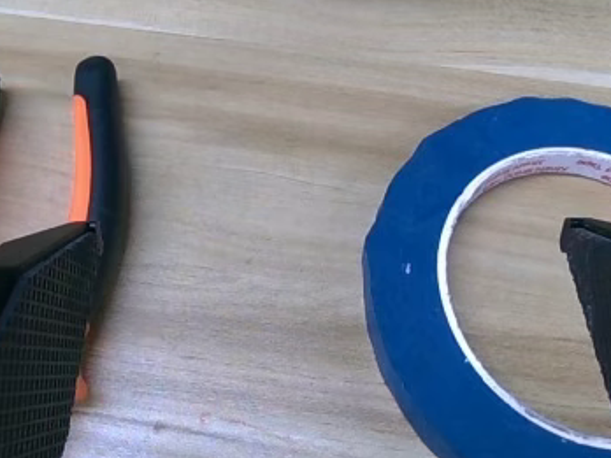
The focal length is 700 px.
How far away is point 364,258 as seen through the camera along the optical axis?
0.621ft

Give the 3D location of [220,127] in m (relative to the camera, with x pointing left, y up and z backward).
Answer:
(0.027, 0.032, -0.212)

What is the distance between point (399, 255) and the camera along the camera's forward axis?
0.186 metres

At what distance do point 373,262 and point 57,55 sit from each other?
124 millimetres

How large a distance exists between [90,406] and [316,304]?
6.3 cm

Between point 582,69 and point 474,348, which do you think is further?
point 582,69

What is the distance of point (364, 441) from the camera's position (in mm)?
175

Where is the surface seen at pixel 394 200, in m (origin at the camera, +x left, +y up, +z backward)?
(-0.024, 0.008, -0.194)

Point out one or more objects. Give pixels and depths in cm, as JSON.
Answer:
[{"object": "blue tape", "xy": [413, 302], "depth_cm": 18.0}]

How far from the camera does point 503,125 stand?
0.684 ft

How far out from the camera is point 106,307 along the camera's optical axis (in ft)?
0.598

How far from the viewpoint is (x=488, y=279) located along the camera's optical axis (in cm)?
19.8

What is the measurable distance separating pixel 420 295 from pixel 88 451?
3.54 inches

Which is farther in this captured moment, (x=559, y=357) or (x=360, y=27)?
(x=360, y=27)

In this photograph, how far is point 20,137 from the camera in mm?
203

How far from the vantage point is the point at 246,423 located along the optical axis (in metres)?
0.174

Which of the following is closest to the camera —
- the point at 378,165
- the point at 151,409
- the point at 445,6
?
the point at 151,409

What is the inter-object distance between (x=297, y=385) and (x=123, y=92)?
0.106 metres
